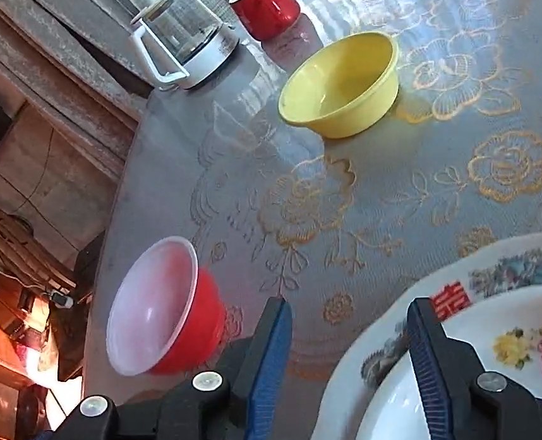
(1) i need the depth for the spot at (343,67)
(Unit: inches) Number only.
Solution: 13.5
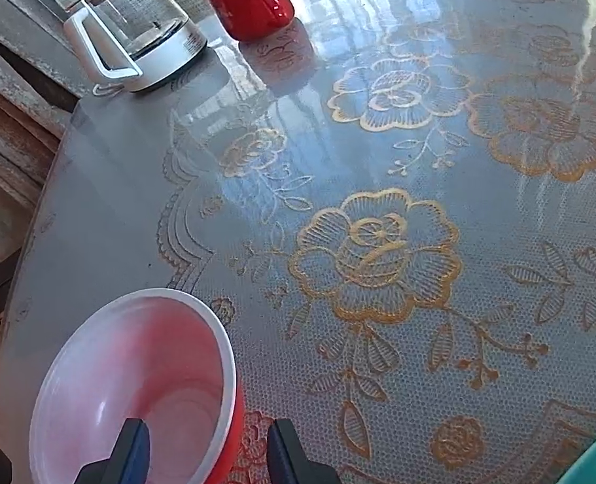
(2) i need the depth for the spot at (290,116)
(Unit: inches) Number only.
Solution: 12.5
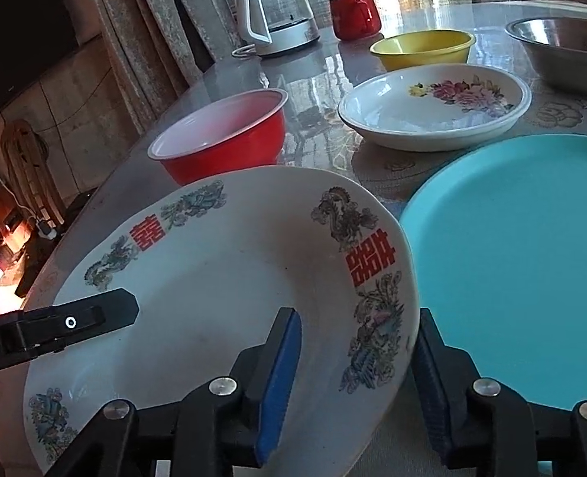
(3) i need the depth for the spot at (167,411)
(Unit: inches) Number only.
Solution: 3.0
